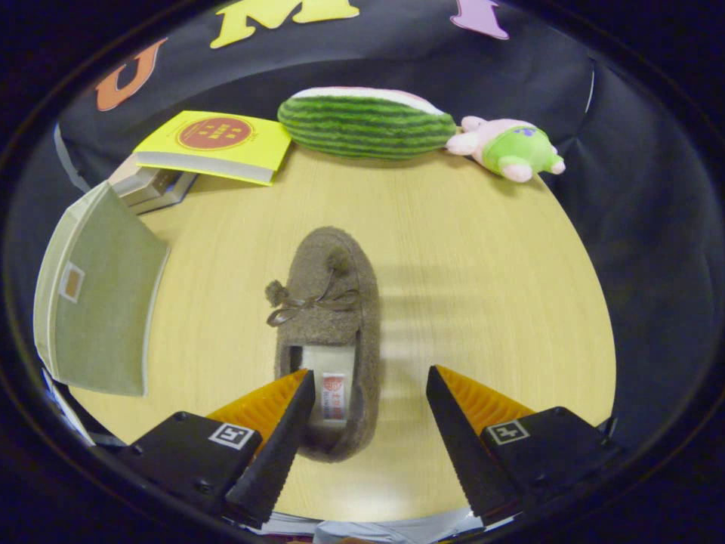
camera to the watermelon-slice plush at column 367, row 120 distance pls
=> ~27.2 centimeters
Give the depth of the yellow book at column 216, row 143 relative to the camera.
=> ~28.6 centimeters
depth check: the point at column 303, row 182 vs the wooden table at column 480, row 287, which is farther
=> the point at column 303, row 182
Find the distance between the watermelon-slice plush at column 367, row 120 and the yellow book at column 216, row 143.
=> ~24.5 centimeters
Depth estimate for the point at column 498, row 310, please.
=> ~24.8 centimeters
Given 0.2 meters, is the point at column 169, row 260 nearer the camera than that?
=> no
